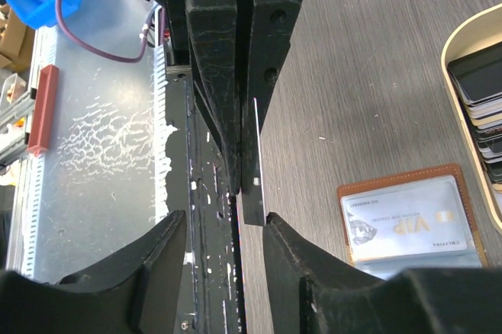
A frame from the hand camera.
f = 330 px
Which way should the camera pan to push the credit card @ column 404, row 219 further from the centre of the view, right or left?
Left.
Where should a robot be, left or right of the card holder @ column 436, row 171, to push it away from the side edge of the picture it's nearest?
Right.
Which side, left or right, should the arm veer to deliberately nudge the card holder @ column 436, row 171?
Right.
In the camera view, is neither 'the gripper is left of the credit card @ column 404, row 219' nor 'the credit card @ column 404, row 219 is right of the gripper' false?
Yes.
